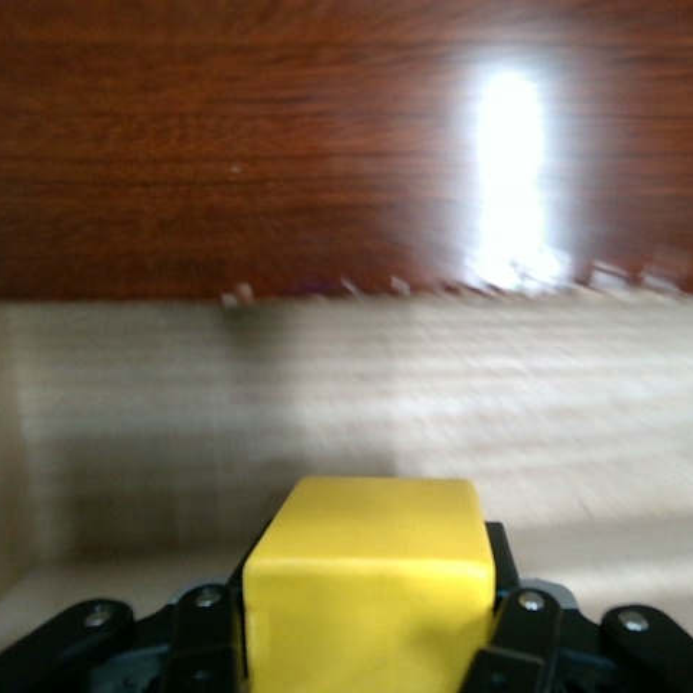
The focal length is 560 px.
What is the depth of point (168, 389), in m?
0.193
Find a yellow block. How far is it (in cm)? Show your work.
Position in the image: (368, 578)
Opposite edges: (243, 584), (493, 584)
Span in pixels = 493 − 243 = 250 px
True span ≈ 5.0 cm
Distance = focal length × true span / span in pixels = 560 × 5.0 / 250 = 11.2 cm
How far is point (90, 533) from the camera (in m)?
0.197
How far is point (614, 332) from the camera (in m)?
0.214
